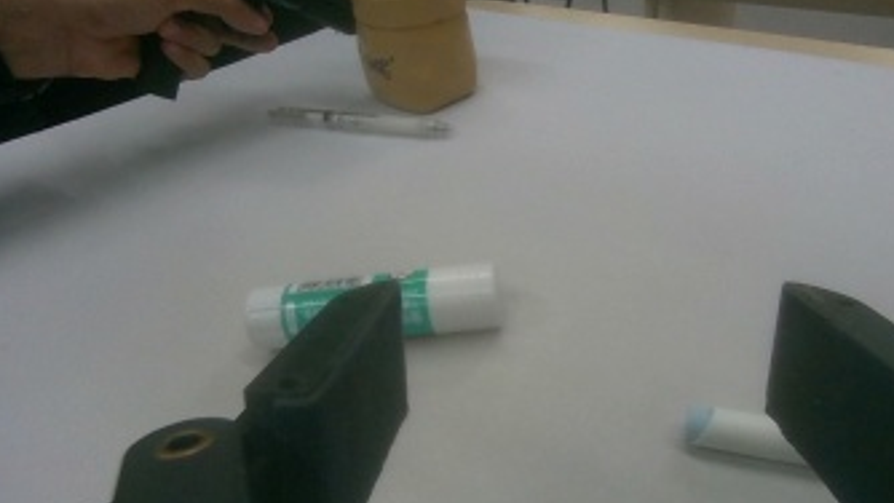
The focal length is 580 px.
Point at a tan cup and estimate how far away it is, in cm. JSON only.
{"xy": [416, 36], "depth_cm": 37.1}
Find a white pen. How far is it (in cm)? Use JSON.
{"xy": [343, 121], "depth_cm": 39.1}
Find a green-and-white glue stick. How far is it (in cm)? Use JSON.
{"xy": [451, 295], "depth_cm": 21.8}
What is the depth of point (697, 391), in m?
0.201
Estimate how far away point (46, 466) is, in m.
0.199
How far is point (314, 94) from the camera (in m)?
0.450
